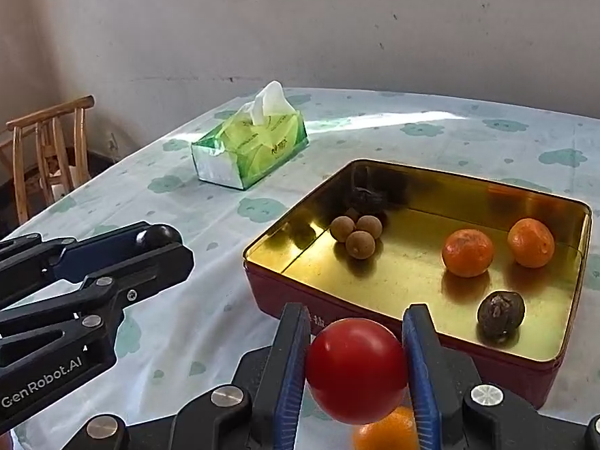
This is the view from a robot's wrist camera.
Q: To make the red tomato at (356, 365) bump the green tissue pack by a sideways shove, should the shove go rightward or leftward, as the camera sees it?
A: Leftward.
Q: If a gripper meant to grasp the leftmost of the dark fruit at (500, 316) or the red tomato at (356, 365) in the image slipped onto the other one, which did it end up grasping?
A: The dark fruit.
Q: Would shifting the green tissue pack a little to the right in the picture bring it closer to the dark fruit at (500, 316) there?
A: Yes.
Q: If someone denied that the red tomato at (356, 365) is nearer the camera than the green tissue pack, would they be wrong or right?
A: Wrong.
